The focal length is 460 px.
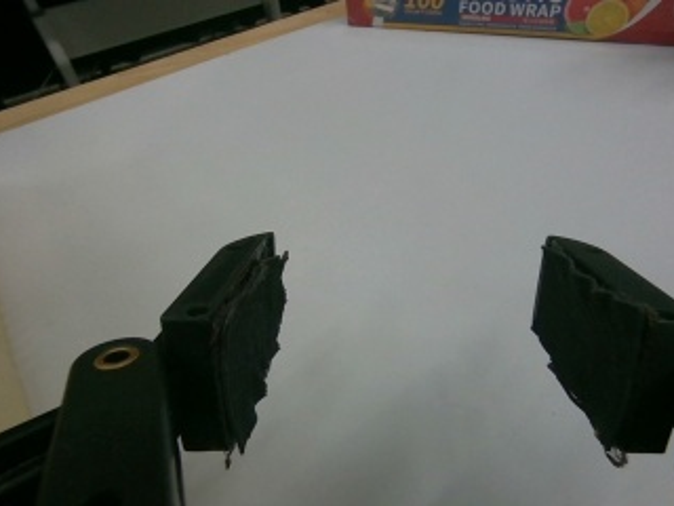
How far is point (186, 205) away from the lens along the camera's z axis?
0.28 metres

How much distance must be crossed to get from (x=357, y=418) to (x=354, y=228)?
10.7 centimetres

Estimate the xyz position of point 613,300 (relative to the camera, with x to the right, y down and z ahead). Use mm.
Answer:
(46, 8, 73)

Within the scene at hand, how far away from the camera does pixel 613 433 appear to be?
7.3 cm

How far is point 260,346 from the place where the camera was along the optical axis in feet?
0.30

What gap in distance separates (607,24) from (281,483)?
0.43 meters

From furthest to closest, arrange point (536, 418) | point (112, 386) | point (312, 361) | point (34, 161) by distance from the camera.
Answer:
point (34, 161)
point (312, 361)
point (536, 418)
point (112, 386)

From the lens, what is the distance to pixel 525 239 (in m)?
0.23

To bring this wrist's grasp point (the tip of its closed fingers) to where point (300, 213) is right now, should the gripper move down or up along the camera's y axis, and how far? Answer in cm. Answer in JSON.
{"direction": "up", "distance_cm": 3.0}

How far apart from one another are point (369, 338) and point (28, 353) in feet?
0.50

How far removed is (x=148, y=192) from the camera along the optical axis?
0.29m

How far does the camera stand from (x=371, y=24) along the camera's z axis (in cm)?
45.4

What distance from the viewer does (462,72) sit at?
0.37 meters

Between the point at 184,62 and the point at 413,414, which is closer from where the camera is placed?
the point at 413,414

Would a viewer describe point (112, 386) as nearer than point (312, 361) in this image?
Yes

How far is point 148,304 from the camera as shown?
22.4 cm

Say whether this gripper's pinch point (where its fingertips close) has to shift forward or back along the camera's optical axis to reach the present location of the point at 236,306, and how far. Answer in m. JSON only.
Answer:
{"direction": "back", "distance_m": 0.035}

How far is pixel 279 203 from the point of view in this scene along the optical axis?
10.63 inches

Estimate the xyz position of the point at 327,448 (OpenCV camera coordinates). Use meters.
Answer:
(-0.003, 0.071, 0.166)

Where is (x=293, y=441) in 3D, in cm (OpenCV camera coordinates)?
(-1.6, 6.9, 16.9)

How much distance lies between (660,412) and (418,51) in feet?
1.29

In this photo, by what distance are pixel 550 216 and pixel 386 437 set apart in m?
0.15

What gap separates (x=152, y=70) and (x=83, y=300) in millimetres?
281

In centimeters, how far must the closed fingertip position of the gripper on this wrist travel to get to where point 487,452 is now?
8.5

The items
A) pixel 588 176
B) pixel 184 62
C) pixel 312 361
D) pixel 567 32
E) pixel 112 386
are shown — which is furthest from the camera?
pixel 184 62

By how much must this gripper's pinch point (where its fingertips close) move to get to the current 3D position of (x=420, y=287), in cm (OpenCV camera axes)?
(2.2, 0.9, 10.1)

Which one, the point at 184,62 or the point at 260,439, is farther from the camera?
the point at 184,62
